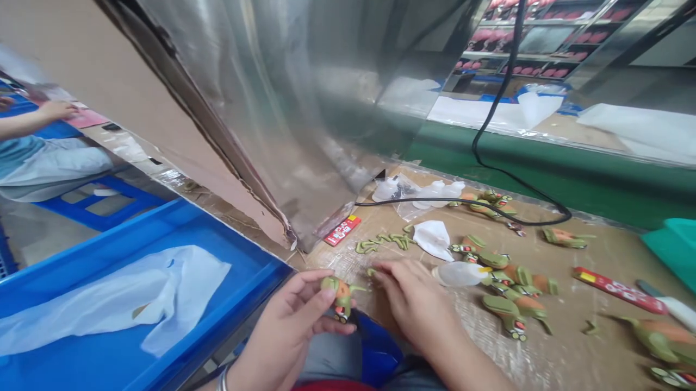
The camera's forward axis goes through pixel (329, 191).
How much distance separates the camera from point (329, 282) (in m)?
0.194

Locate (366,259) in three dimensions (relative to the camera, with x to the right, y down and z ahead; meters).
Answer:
(0.063, 0.154, 0.289)

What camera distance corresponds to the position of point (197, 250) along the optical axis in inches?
19.81

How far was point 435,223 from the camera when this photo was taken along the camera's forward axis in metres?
0.333

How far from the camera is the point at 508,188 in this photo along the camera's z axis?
419 mm

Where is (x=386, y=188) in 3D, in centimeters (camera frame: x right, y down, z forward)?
(11.1, -0.7, 33.1)

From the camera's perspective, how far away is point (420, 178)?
1.427ft

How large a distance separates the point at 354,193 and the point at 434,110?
800mm

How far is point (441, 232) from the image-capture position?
317mm

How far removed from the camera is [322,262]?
28.7cm

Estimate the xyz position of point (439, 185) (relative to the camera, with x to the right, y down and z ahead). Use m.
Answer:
(0.201, -0.014, 0.311)

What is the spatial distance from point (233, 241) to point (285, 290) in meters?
0.406

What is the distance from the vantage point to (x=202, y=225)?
59.4 cm

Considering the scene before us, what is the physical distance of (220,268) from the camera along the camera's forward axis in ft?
1.420
